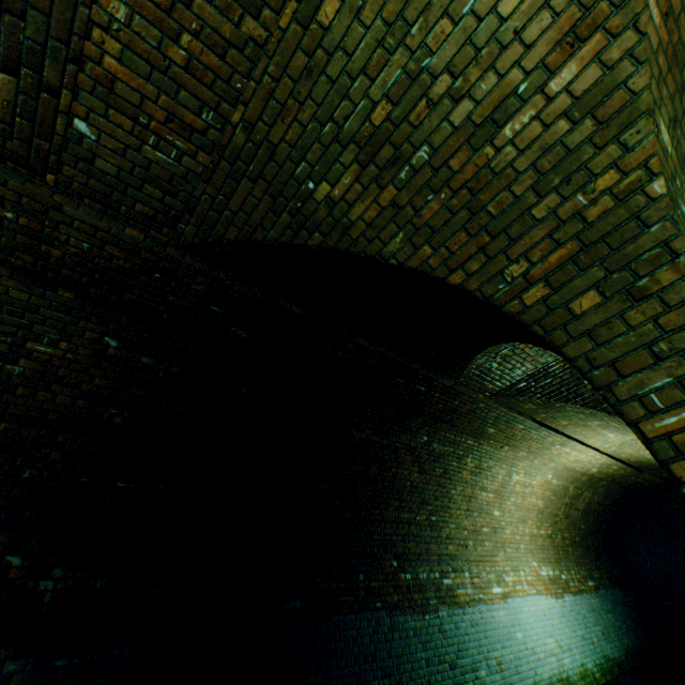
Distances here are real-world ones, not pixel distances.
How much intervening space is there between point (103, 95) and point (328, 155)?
1.43 metres

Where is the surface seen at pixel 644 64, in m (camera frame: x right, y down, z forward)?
(1.42, -1.30, 1.60)

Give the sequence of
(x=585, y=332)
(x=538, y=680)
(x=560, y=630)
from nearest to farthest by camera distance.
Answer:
(x=585, y=332) → (x=538, y=680) → (x=560, y=630)

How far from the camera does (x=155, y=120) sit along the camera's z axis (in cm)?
227

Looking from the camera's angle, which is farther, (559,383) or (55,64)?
(559,383)

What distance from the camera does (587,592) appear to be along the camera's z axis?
30.8 feet

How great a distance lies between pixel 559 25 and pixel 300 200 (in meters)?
1.72

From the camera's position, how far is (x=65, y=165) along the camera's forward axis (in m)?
2.41

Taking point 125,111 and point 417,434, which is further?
point 417,434

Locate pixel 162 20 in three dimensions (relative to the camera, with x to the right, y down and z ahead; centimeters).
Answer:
(-101, -180, 192)

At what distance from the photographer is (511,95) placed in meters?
1.88

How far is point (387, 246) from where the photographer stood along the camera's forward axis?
2461 millimetres

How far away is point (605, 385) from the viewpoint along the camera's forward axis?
5.45 feet

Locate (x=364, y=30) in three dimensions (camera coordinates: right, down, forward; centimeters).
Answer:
(13, -178, 196)

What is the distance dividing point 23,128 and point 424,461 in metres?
6.65

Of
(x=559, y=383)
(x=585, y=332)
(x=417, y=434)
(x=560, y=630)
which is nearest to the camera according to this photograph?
(x=585, y=332)

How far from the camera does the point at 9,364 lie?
325 cm

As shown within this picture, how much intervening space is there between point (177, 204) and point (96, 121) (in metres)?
0.66

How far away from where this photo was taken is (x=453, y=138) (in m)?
2.07

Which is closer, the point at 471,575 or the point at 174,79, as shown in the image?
the point at 174,79

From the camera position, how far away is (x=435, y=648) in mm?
5469

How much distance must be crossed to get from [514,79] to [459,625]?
7.72 m

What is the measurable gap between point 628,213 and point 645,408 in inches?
37.2
